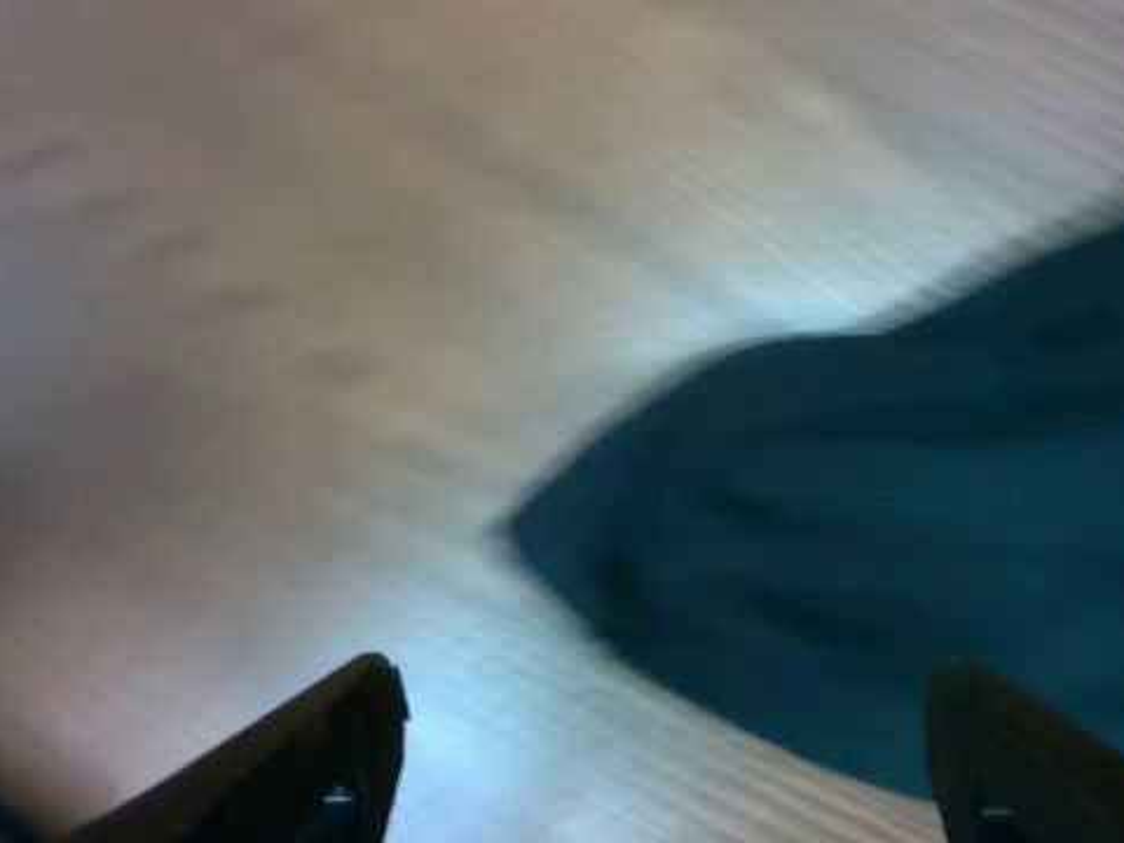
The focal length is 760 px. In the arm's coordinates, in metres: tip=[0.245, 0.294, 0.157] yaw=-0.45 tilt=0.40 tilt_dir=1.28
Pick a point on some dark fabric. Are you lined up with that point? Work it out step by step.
Dark fabric: at (1068, 488)
Where the gripper would land: (697, 507)
Error right in the image ≈ 0.121 m
Error up in the image ≈ 0.010 m
Image right, in the arm's axes = (cos(yaw), sin(yaw)) = (cos(-0.45), sin(-0.45)) = (0.900, -0.435)
Image up, in the arm's axes = (-sin(yaw), cos(yaw)) = (0.435, 0.900)
Move = error right * image right + error up * image up = 0.121 * (0.900, -0.435) + 0.010 * (0.435, 0.900) = (0.113, -0.044) m
Goal = tip + move = (0.245, 0.294) + (0.113, -0.044) = (0.358, 0.250) m
Distance to move = sqrt(0.113^2 + (-0.044)^2) = 0.121 m
Lined up (within 0.02 m)? 0.121 >= 0.02, so no
